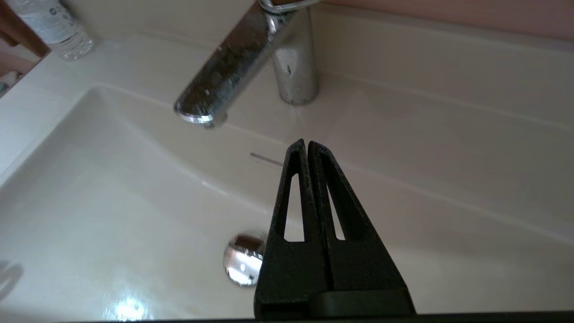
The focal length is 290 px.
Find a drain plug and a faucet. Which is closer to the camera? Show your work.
Drain plug: at (242, 258), depth ≈ 36.2 cm
Faucet: at (232, 67), depth ≈ 23.6 cm
Compare the depths: 23.6 < 36.2
Closer: faucet
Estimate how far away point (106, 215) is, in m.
0.417
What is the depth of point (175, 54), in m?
0.411
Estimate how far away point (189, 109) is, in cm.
21.8
